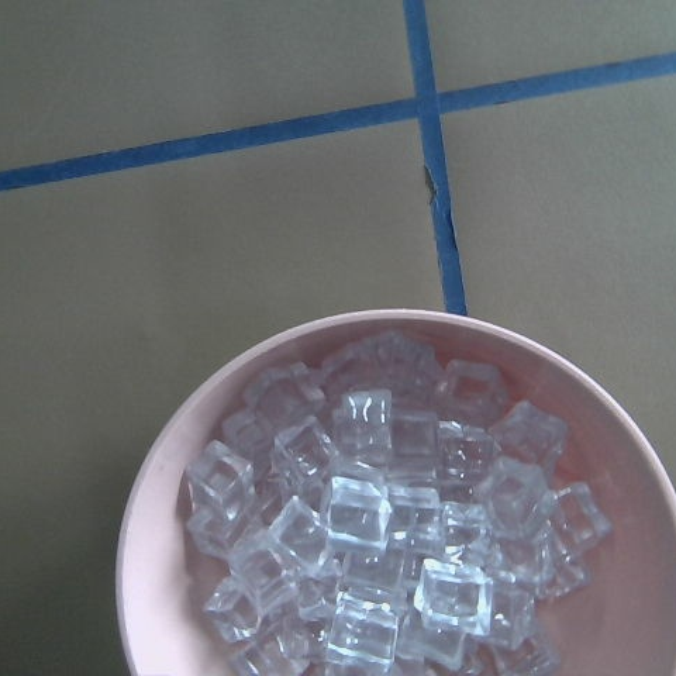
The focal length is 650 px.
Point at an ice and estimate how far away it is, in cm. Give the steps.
Position in the image: (530, 435)
Endpoints: (501, 418), (561, 453)
Span in pixels = √((561 − 501)² + (453 − 418)²) = 69 px
Physical span ≈ 2.8 cm
Depth = focal length × physical span / span in pixels = 650 × 2.8 / 69 = 26.4 cm
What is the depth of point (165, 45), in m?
0.329
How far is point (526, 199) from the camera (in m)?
0.316
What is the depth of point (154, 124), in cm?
33.0
